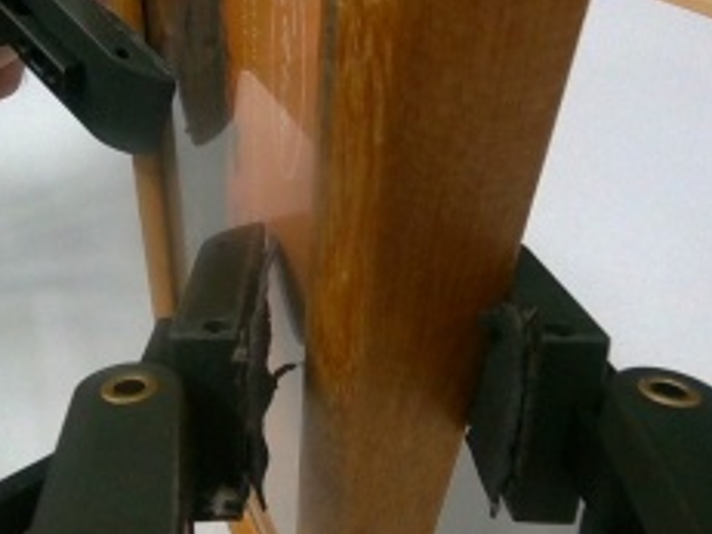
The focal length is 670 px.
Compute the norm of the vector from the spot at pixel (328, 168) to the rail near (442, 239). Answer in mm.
14 mm
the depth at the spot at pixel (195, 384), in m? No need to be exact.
0.07 m
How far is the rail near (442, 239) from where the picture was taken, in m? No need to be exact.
0.07 m
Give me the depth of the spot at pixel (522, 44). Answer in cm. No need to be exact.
6 cm
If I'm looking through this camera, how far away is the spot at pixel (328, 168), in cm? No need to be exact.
7 cm
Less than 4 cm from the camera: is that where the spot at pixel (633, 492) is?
nope
